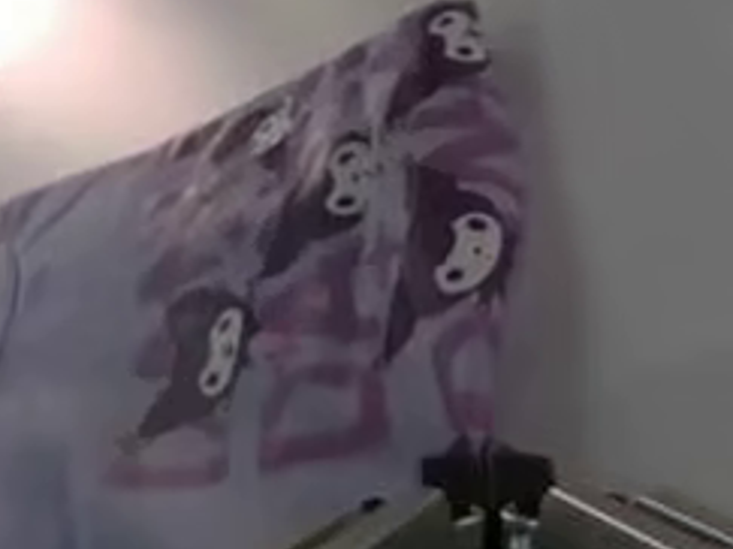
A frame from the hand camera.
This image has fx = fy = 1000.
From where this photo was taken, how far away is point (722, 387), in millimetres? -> 213 millimeters
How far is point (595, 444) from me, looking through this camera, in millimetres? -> 228 millimeters
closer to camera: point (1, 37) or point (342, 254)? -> point (342, 254)
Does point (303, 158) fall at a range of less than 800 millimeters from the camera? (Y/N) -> Y
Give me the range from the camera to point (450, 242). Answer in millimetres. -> 256 millimeters
